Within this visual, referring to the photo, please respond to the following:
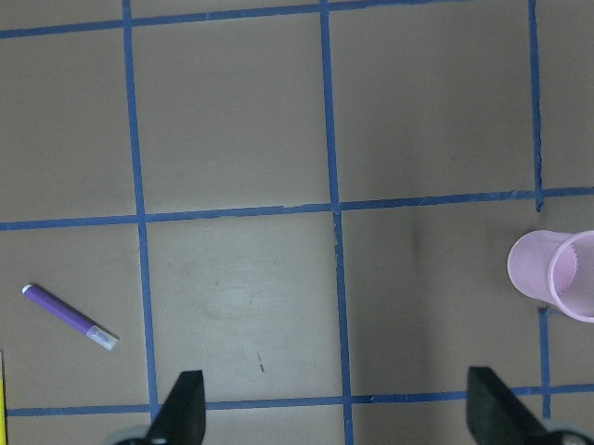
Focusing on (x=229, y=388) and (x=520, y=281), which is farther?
(x=229, y=388)

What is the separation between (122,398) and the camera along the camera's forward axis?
544 mm

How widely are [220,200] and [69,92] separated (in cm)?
23.2

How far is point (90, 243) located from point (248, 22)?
0.334m

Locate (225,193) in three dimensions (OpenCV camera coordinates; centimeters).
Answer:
(-9.0, -3.8, 52.8)

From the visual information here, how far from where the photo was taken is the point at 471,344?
520 mm

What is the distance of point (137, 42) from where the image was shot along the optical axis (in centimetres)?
52.6

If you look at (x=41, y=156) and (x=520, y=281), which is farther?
(x=41, y=156)

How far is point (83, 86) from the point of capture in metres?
0.531

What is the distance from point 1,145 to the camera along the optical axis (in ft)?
1.767

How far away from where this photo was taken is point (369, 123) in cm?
51.7

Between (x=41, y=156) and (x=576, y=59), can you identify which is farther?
(x=41, y=156)

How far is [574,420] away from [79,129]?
2.304 ft

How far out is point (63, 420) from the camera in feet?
1.800

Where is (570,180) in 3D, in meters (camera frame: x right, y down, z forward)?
(0.320, -0.052, 0.508)

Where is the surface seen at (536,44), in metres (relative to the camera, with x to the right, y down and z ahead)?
(0.279, -0.212, 0.505)

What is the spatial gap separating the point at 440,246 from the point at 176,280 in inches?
12.81

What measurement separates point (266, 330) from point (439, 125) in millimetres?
325

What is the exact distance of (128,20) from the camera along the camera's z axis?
1.724 feet

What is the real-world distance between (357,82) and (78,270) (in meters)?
0.417

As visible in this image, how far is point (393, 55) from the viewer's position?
0.513 meters
